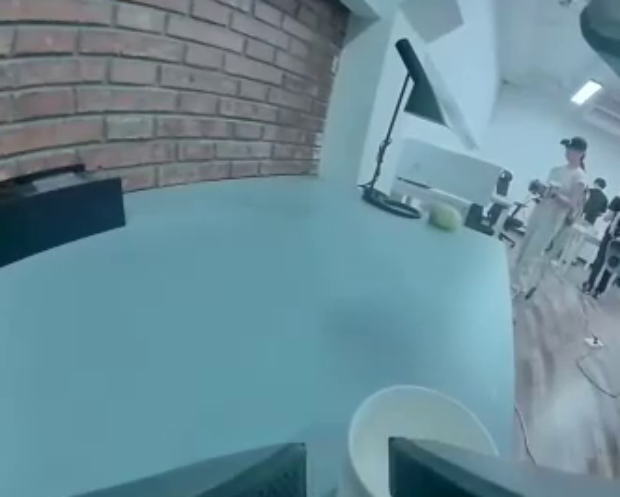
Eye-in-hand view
what depth is the spot at pixel (176,400) at
Use meters. Reply in plain English. Depth: 0.177 m.
How far does the camera sit from the spot at pixel (508,146)? Use meters. Reply in plain English. Approximately 4.546 m.
Is the spot at pixel (327,241) farther from the camera than the spot at pixel (137,385), or is it the other way around? Reply in plain English. The spot at pixel (327,241) is more distant.
